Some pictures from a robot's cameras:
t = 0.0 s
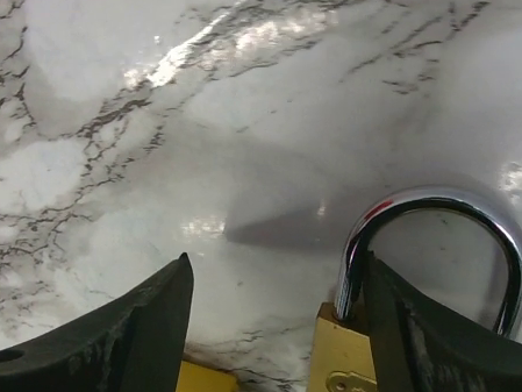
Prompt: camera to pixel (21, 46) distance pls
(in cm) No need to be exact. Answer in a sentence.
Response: The depth of pixel (21, 46) is 17 centimetres.

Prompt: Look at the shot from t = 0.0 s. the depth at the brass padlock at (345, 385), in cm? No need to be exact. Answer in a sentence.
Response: Along the camera's viewing axis, the brass padlock at (345, 385) is 15 centimetres out.

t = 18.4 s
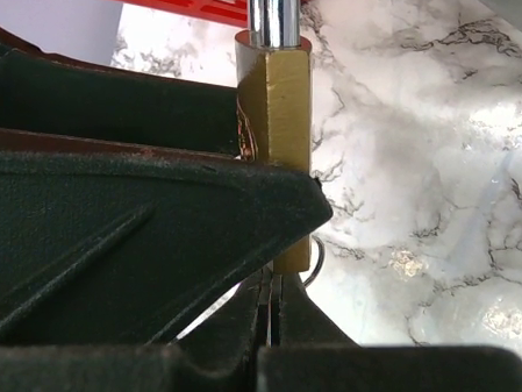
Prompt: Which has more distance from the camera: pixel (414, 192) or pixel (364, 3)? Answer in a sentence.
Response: Of pixel (364, 3) and pixel (414, 192), the one farther from the camera is pixel (364, 3).

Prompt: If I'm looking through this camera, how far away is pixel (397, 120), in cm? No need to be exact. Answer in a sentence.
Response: Seen from the camera, pixel (397, 120) lies at a depth of 26 centimetres.

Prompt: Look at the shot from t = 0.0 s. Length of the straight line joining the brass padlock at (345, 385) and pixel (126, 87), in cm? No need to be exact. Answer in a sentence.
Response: distance from the brass padlock at (345, 385) to pixel (126, 87) is roughly 12 centimetres

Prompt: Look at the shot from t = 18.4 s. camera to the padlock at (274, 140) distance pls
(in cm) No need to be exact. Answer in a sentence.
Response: The z-distance from the camera to the padlock at (274, 140) is 10 centimetres.

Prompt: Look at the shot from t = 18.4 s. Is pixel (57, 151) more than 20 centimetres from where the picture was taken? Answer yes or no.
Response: no

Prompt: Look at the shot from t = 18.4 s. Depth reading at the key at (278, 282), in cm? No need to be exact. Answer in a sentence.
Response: Along the camera's viewing axis, the key at (278, 282) is 12 centimetres out.

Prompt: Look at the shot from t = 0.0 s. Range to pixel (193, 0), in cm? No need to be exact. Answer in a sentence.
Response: By my estimate, pixel (193, 0) is 14 centimetres from the camera.

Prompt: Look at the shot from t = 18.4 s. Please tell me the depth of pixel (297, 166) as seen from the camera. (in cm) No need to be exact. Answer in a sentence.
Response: The camera sees pixel (297, 166) at a depth of 10 centimetres.

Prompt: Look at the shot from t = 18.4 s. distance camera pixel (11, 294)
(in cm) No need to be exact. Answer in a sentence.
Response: The distance between the lens and pixel (11, 294) is 9 centimetres.

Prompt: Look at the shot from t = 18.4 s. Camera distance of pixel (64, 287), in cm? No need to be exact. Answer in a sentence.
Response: The image puts pixel (64, 287) at a depth of 9 centimetres.

